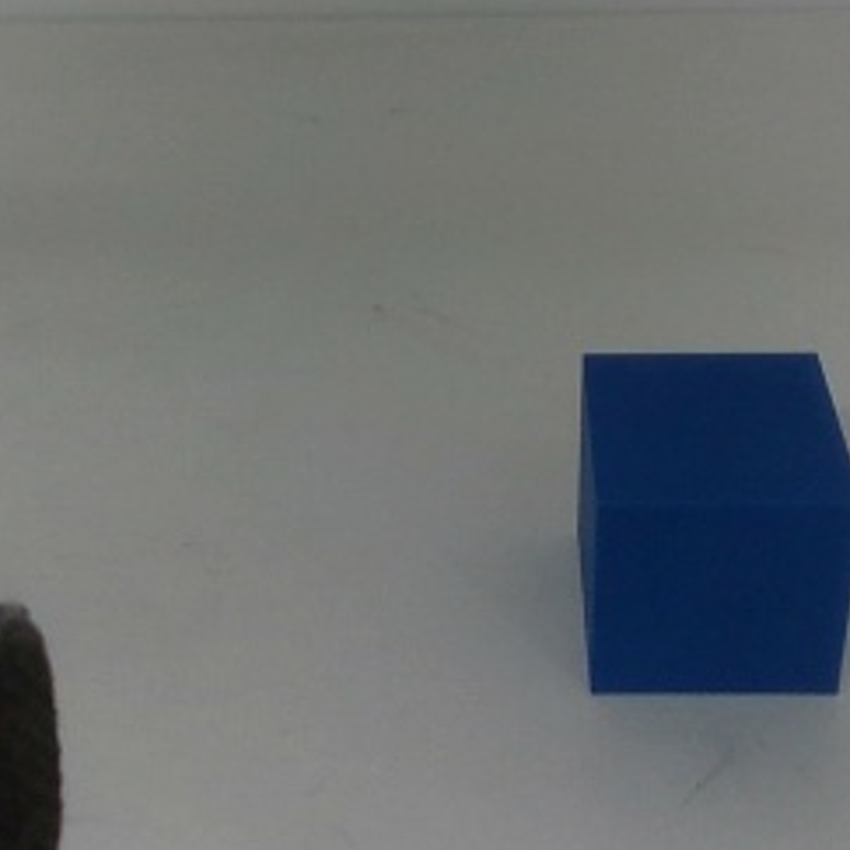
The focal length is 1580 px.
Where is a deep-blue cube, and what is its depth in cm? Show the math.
Position in the image: (722, 505)
Edge pixels: (720, 355), (720, 690)
Apparent size = 690 - 355 = 335 px
Real size ~ 6.8 cm
Distance from the camera = focal length * real size / apparent size = 1580 * 6.8 / 335 = 32.1 cm
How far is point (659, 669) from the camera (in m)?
0.318
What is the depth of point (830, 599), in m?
0.305
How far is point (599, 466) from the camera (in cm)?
30.5
